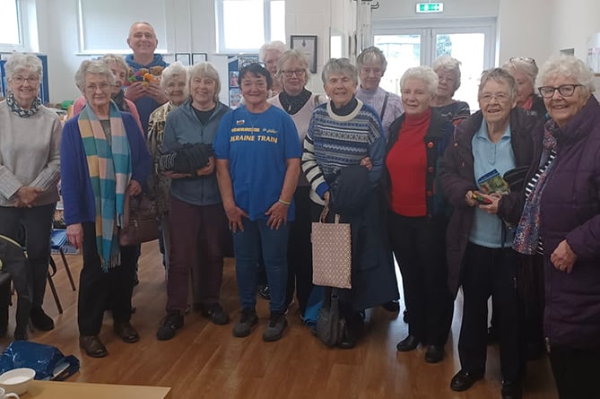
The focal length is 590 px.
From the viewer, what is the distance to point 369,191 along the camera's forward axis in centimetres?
300

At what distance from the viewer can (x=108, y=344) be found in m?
3.26

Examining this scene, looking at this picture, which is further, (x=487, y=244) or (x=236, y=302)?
(x=236, y=302)

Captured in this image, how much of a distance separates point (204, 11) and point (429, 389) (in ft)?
21.2

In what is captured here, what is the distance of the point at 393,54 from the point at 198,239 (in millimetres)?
7246

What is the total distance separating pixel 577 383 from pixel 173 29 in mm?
7082

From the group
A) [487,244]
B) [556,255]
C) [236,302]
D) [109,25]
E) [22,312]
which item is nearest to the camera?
[556,255]

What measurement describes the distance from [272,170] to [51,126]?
4.15 feet

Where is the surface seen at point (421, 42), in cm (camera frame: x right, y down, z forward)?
(201, -261, 973)

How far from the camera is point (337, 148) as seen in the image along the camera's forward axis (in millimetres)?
3086

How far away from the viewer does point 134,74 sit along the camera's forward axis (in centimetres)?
379

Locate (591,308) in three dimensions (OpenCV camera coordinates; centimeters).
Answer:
(98, 37, 197)

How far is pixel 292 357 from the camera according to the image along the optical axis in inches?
122

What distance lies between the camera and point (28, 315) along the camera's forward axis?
122 inches

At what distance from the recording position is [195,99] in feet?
10.8

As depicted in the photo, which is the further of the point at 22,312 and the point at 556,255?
the point at 22,312

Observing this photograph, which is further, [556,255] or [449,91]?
[449,91]

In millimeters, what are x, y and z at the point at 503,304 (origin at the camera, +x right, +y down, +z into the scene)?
(895, 461, 2574)

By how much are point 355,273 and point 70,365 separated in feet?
4.99

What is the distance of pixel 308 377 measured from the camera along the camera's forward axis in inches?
113

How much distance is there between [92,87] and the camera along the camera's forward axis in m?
2.95

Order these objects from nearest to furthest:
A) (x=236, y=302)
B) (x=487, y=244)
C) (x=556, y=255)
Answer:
(x=556, y=255) < (x=487, y=244) < (x=236, y=302)

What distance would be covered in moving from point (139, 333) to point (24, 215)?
0.93 m
